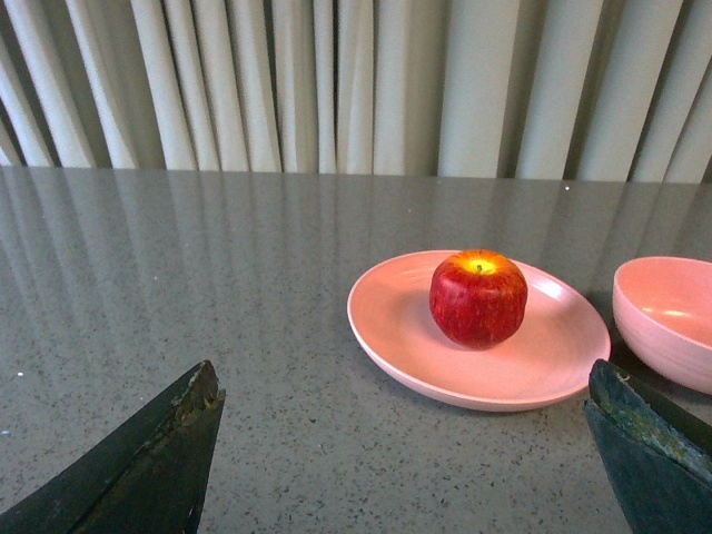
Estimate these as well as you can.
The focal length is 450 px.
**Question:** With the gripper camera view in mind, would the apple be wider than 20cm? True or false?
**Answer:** False.

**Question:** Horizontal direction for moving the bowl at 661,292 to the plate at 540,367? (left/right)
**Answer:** left

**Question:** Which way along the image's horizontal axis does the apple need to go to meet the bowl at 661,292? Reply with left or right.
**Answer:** right

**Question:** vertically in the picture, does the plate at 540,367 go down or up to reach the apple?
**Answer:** up

